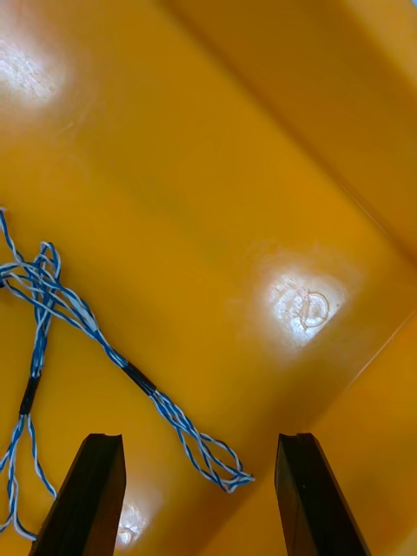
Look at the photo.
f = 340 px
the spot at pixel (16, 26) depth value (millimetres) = 135
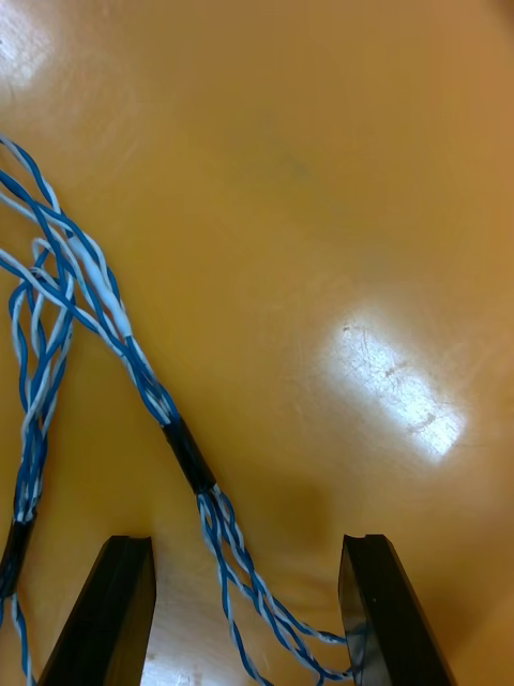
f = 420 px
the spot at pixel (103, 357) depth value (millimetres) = 93
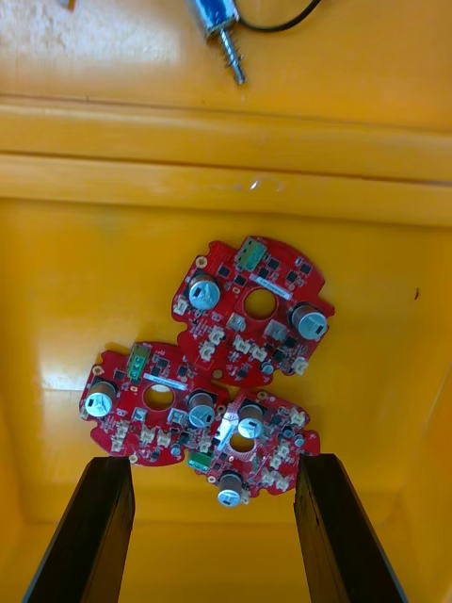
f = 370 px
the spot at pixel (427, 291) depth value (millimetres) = 224
